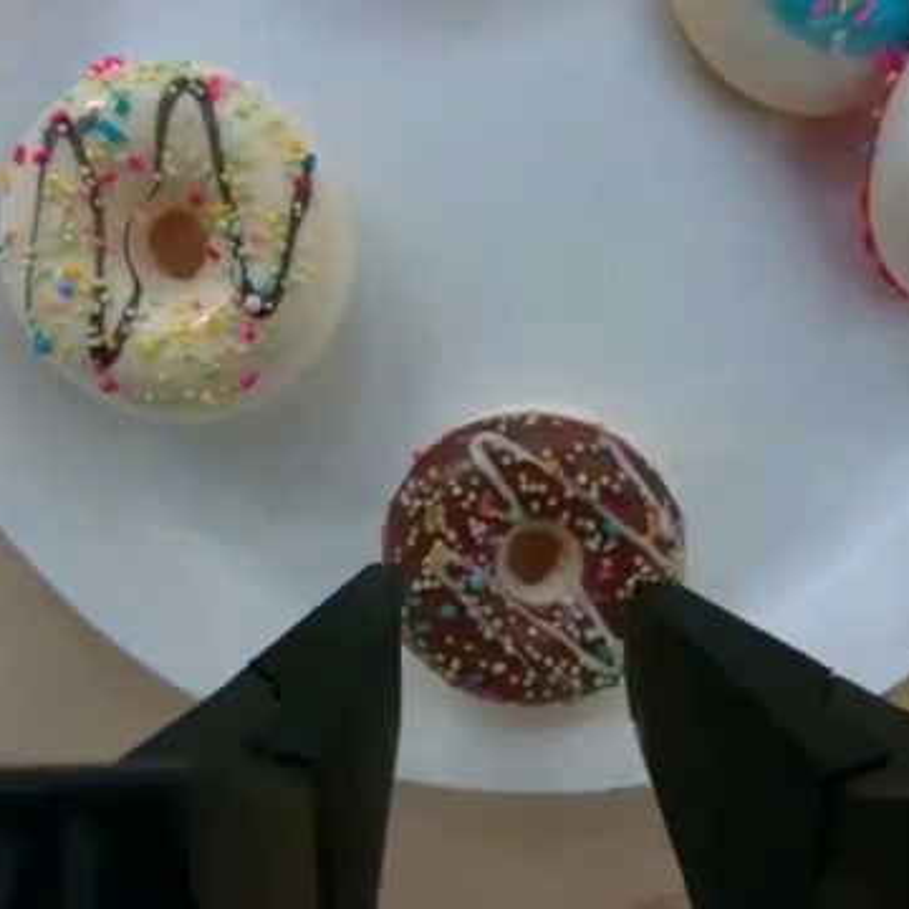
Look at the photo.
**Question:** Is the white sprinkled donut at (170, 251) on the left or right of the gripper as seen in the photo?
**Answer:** Left, that's it.

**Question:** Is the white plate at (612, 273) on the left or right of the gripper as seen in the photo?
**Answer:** Right, that's it.

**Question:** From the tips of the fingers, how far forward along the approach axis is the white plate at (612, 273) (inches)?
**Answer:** Around 1.6 inches forward.

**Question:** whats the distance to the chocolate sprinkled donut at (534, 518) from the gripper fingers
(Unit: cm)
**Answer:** It measures 1.4 centimeters.

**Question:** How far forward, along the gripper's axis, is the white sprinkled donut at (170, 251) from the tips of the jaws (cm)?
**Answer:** Roughly 1.6 centimeters.

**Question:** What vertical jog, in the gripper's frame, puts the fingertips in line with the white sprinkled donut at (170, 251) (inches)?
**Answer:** Move 1.8 inches up.

